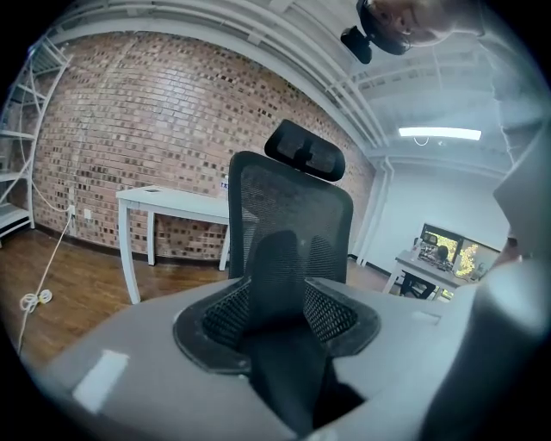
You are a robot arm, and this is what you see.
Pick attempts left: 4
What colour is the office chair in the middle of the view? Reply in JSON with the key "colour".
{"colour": "black"}
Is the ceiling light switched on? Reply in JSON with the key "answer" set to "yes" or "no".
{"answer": "yes"}
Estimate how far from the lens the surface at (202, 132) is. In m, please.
0.923 metres
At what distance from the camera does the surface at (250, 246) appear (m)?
0.320 metres
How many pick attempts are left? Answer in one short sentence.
There are 4 pick attempts left.
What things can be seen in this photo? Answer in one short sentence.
There is an office chair, tables, a brick wall, a coiled cable, a ceiling light and part of a person.
